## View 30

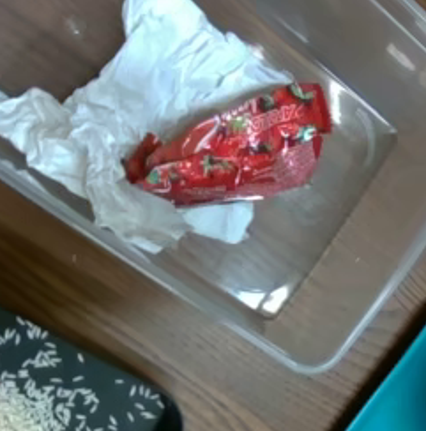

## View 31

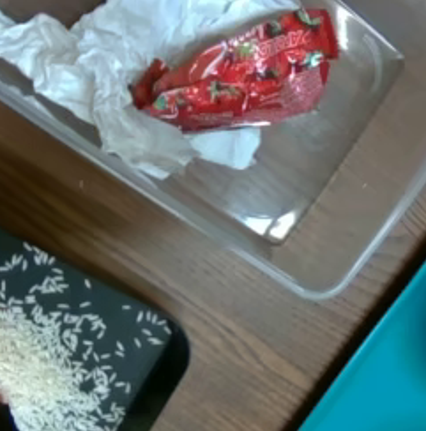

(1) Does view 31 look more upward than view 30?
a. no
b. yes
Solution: a. no
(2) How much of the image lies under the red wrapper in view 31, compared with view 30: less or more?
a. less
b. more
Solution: b. more
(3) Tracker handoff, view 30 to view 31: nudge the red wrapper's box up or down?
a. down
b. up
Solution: b. up
